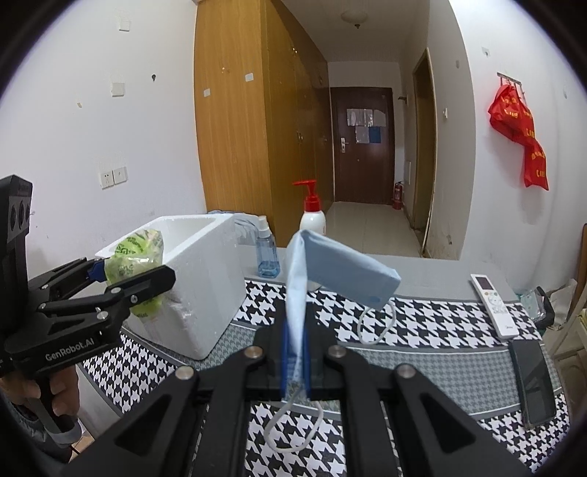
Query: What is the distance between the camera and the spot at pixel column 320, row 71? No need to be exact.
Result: I'd estimate 240 cm.
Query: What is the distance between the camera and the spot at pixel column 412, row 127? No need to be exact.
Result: I'd estimate 231 cm.
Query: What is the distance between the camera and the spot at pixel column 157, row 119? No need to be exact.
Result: I'd estimate 106 cm.
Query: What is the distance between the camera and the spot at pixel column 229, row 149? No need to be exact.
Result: I'd estimate 142 cm.
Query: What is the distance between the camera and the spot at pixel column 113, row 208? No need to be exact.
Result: I'd estimate 92 cm.
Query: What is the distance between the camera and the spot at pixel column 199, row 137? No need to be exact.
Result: I'd estimate 144 cm.
